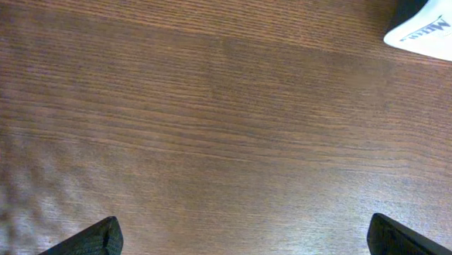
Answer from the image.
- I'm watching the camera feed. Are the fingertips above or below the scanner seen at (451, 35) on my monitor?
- Below.
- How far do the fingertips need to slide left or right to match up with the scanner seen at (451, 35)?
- 15.1cm to the right.
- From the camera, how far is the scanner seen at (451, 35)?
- About 18.3cm.
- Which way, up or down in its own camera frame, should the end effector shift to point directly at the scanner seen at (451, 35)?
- Up.
